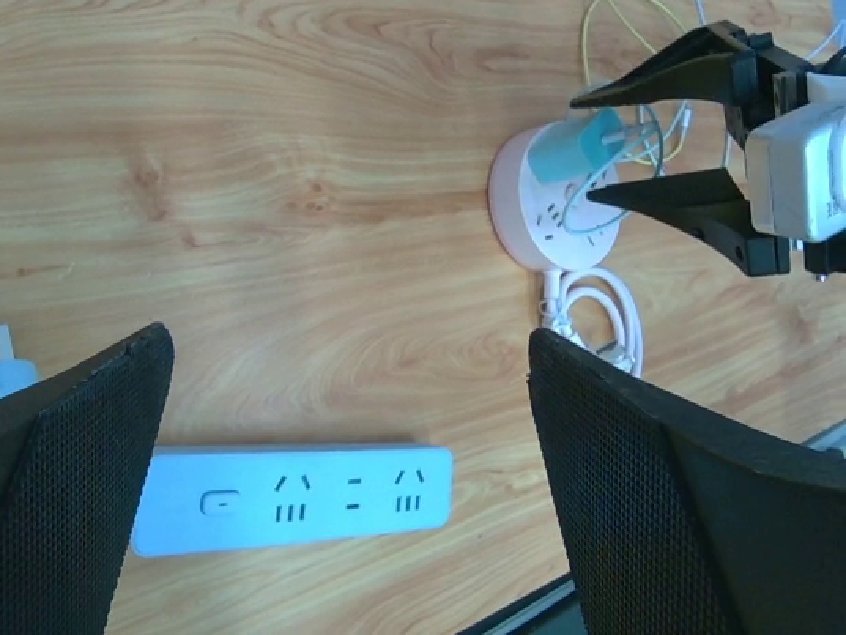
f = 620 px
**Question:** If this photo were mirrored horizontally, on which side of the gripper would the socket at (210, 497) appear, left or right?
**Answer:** right

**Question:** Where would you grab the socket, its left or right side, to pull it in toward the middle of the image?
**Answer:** right

